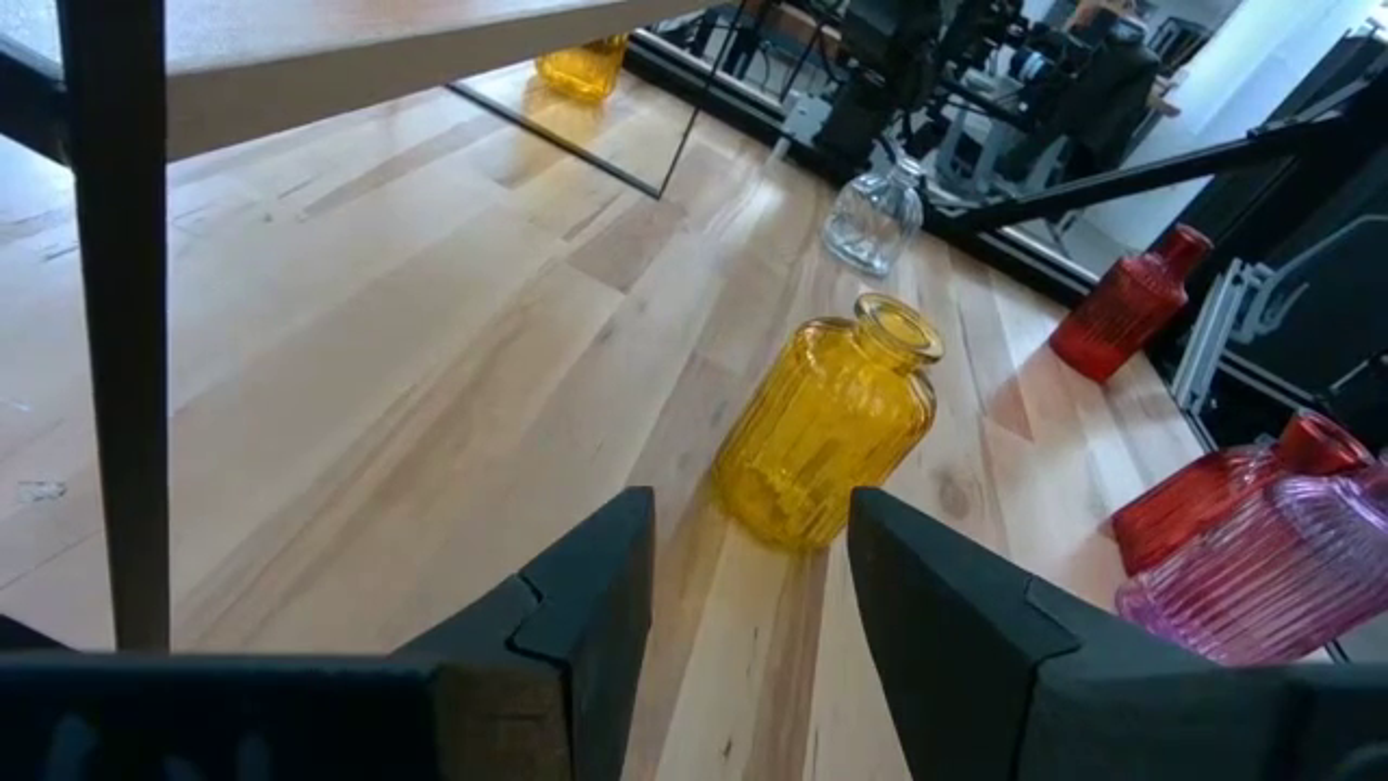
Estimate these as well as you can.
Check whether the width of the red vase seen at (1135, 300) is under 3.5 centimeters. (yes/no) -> no
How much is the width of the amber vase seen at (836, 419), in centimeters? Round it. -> 6 centimeters wide.
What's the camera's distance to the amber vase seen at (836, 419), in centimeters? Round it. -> Its depth is about 25 centimeters.
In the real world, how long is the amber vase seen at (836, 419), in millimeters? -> 103 millimeters end to end.
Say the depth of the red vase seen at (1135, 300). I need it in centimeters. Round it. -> That's 54 centimeters.
